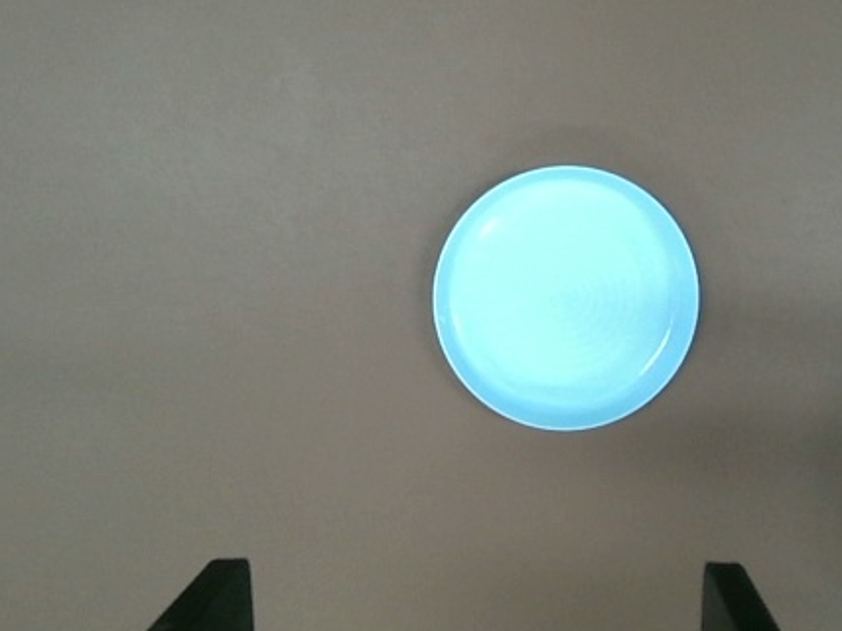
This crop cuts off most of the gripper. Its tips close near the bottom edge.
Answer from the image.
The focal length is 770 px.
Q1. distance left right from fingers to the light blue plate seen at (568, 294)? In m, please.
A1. Right by 0.041 m.

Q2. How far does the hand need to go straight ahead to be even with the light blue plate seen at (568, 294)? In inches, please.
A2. 15.3 in.

